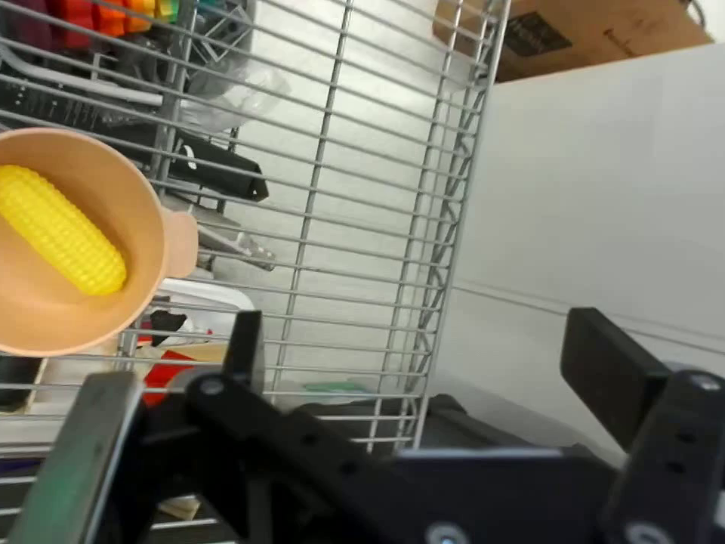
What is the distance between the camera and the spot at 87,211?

Approximately 31.6 cm

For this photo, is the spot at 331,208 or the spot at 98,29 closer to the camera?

The spot at 98,29

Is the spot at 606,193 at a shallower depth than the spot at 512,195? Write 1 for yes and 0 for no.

1

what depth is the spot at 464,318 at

Approximately 111.0 cm

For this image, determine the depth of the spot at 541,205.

Approximately 103.3 cm

